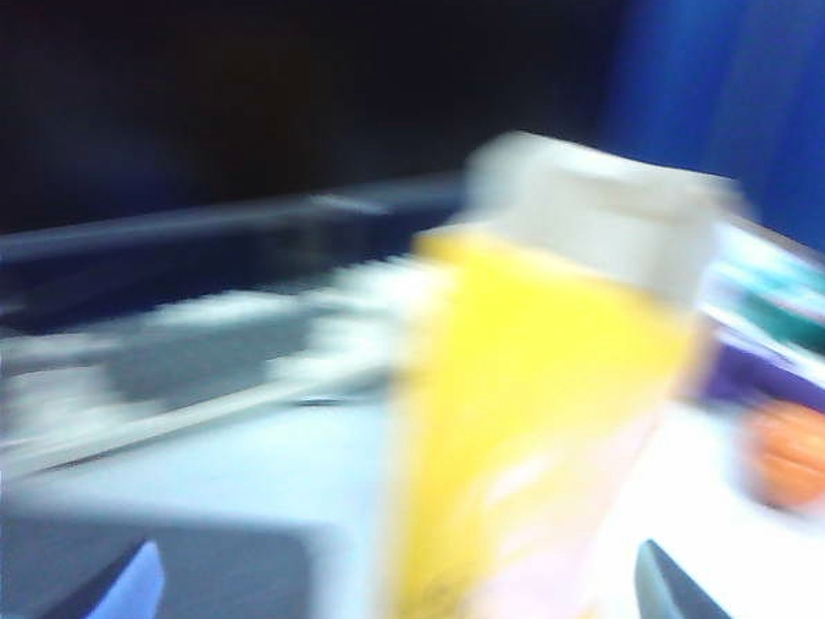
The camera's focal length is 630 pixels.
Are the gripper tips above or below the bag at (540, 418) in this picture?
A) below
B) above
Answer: A
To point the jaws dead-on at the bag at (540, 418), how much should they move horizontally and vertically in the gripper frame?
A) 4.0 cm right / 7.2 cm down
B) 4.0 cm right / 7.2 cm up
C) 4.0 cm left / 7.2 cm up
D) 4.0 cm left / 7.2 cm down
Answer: A
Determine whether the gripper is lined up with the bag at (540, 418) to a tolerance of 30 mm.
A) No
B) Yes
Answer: A
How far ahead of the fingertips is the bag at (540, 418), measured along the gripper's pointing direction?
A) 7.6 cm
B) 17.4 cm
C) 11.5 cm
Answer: C
